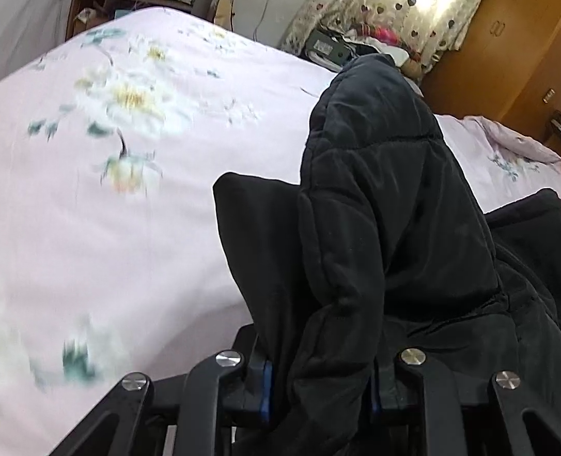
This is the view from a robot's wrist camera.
Query: the pink floral bed @ (65, 189) further than 50 cm from cam
(Y/N)
Result: N
Query: Is the spot @ (546, 29) in front of the black quilted puffer jacket @ (391, 230), as seen from the camera? (Y/N)
Result: N
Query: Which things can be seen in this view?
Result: The view shows a black padded garment, a pale pink floral bed covering, a patterned fabric, a brown wooden surface with small metal fittings, some small items in the background, and the dark jaws of a gripper.
Query: Of pixel (402, 4) and pixel (479, 392), which lies nearer to the camera?
Result: pixel (479, 392)
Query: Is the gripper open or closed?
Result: The gripper's jaws appear to be partly open, with dark fabric between them.
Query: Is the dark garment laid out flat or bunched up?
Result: The dark garment is bunched up, with part of it raised into a peak.
